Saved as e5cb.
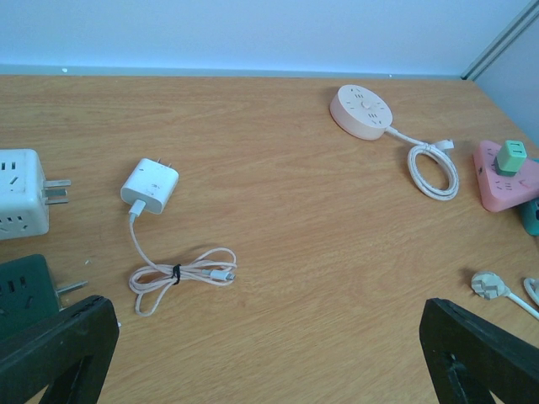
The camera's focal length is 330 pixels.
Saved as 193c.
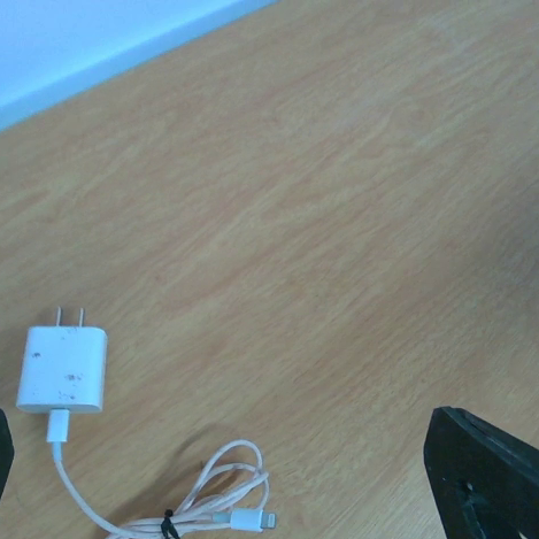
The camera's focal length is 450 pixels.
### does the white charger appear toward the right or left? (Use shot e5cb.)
left

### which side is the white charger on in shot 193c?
left

